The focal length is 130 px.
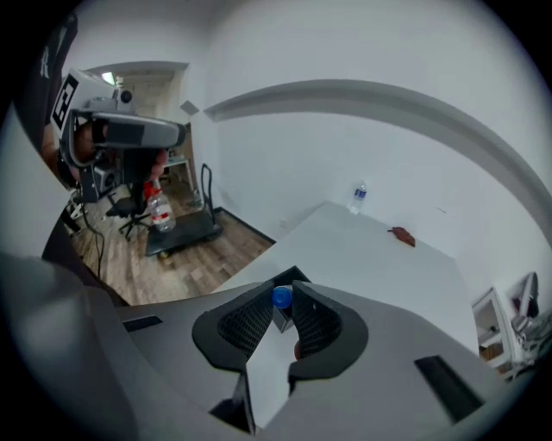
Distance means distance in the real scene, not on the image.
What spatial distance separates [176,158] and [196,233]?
2138mm

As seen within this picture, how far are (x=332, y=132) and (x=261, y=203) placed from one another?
911 mm

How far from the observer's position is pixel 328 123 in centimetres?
66.0

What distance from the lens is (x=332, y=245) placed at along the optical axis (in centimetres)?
52.3

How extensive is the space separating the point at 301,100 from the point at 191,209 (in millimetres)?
2133

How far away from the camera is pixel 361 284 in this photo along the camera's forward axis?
0.372 metres

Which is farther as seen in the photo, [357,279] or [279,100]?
[279,100]

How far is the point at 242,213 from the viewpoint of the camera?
1651mm

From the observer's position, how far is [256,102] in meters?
0.856

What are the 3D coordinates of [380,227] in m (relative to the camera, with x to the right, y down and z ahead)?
(0.605, 0.058, 0.661)

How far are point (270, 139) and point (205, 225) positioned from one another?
1164mm

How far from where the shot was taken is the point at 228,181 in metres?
1.550

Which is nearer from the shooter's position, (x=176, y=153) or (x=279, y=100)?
(x=279, y=100)

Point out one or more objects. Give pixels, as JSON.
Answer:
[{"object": "blue cap", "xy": [282, 297]}]

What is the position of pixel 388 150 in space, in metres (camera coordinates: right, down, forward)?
(0.589, -0.366, 0.532)

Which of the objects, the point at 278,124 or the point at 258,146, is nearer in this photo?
the point at 278,124

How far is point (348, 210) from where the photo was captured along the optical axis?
0.796 metres

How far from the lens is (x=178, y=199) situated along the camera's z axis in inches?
85.94
